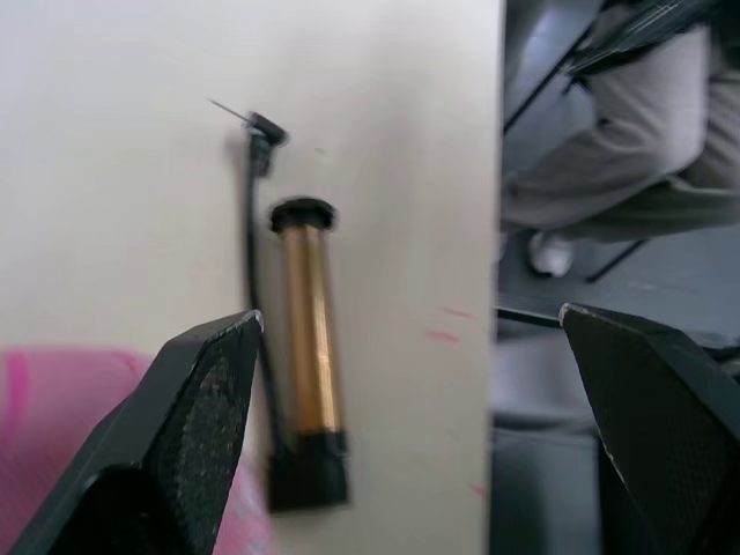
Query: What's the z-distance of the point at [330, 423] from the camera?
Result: 25.1 cm
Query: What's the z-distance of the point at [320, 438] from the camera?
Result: 24.6 cm
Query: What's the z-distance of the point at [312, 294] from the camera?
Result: 27.8 cm
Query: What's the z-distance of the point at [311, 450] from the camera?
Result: 24.5 cm
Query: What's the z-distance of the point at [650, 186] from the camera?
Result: 92.1 cm
